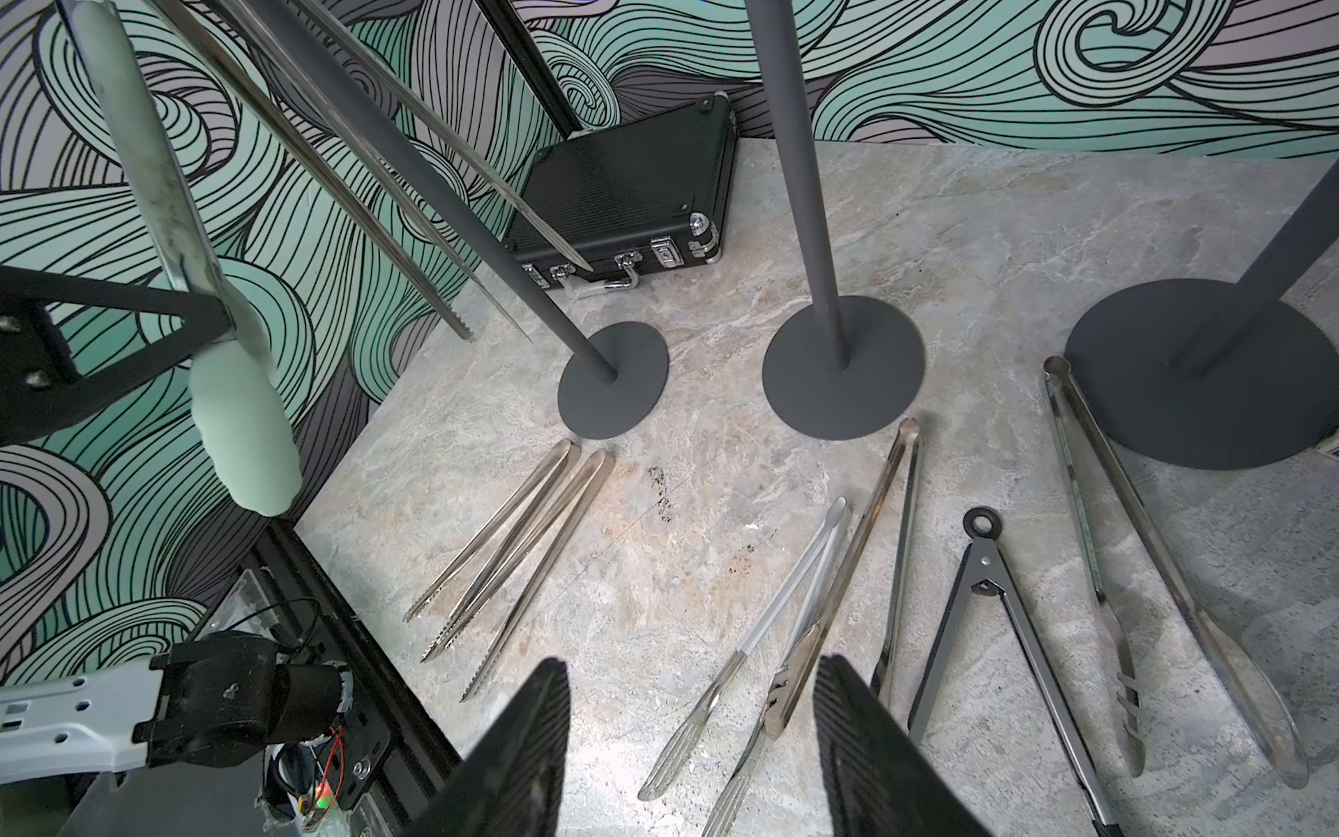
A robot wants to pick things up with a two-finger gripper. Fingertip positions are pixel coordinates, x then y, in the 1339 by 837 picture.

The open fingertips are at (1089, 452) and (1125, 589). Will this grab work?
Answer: No

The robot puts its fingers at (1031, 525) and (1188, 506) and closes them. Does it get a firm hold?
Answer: Yes

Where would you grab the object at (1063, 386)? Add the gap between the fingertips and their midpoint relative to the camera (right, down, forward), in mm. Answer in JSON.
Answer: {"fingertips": [[1043, 480], [1149, 472]], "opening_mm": 59, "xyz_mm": [284, 40, 323]}

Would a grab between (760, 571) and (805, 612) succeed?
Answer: Yes

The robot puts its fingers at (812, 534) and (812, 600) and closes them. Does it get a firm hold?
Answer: No

